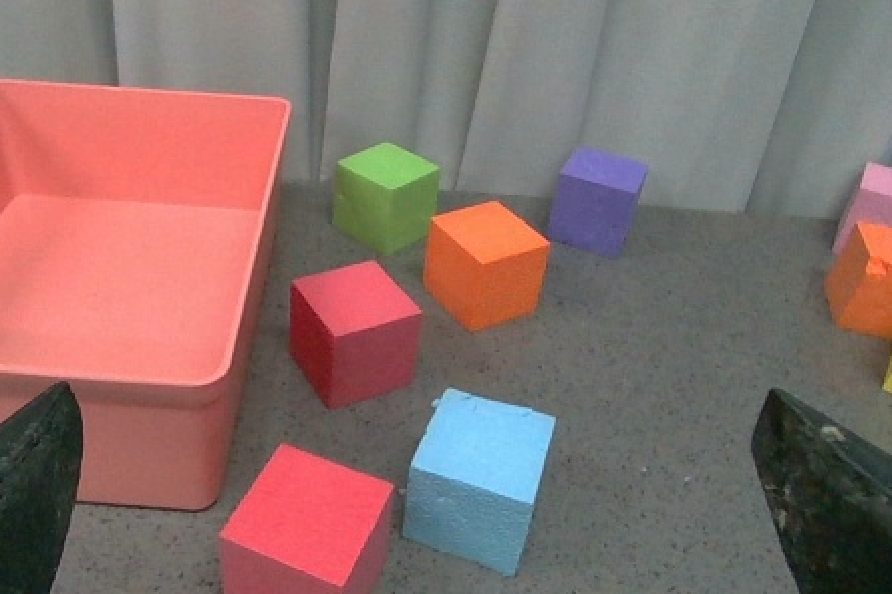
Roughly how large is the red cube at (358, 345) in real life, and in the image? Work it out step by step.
Physical size: about 8.1 cm
Edge pixels: (339, 268), (371, 395)
Size in the image = sqrt((371 - 339)^2 + (395 - 268)^2) = 131 px
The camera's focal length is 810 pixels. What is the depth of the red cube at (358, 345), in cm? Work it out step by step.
Distance = focal length * physical size / size in the image = 810 * 8.1 / 131 = 50.1 cm
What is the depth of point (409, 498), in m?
0.40
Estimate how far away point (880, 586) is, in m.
0.08
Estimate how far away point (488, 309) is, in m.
0.56
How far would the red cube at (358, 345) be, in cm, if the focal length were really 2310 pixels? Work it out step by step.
Distance = focal length * physical size / size in the image = 2310 * 8.1 / 131 = 142.8 cm
